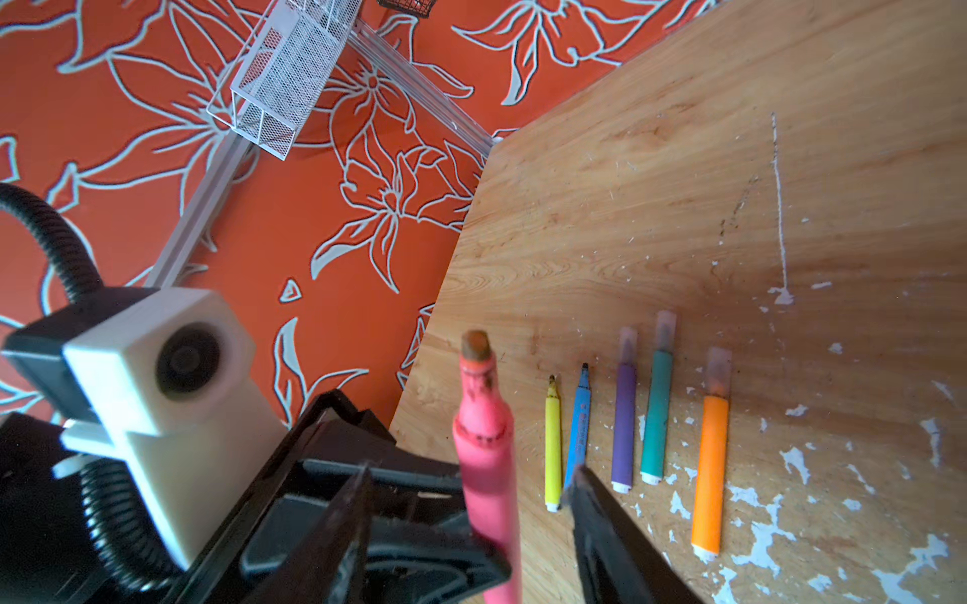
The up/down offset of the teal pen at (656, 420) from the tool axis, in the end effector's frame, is 12.3 cm down.
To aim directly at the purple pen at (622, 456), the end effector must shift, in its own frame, down.
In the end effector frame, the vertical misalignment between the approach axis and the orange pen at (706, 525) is 14.2 cm down.
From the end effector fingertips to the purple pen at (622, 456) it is 24.3 cm.
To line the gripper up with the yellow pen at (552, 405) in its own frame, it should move 8.9 cm right and 17.7 cm down.
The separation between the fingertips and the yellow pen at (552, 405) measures 28.8 cm.
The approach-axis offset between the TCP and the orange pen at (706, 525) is 7.1 cm.
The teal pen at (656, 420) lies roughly 24.0 cm from the fingertips.
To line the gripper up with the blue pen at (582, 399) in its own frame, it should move 11.3 cm right and 15.4 cm down.
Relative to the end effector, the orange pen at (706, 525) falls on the right.
